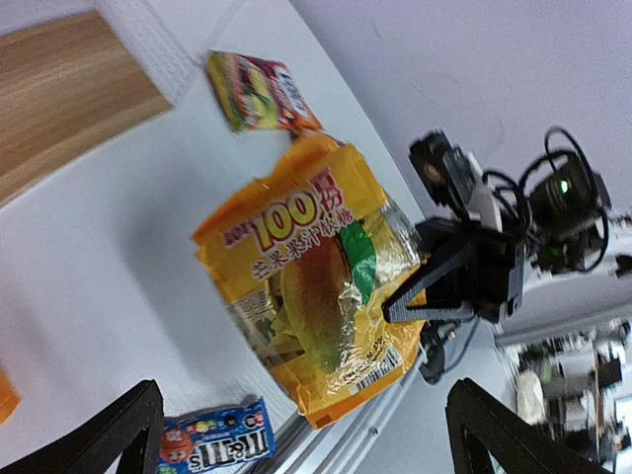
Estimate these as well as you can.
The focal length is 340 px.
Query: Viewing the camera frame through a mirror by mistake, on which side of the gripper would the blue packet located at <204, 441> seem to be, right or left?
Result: Right.
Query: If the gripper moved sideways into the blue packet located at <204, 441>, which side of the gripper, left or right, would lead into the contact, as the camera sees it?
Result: Left.
